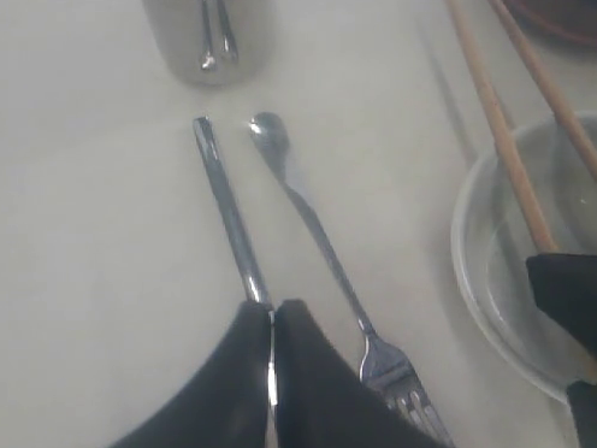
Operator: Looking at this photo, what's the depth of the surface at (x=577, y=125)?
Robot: 26.1 centimeters
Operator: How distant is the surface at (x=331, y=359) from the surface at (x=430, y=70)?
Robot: 28.6 centimeters
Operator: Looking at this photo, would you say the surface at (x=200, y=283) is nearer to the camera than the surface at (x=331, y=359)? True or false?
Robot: false
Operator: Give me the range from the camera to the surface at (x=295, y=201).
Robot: 31.4 centimeters
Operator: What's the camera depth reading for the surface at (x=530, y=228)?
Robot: 28.6 centimeters
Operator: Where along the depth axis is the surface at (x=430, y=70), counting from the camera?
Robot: 34.6 centimeters
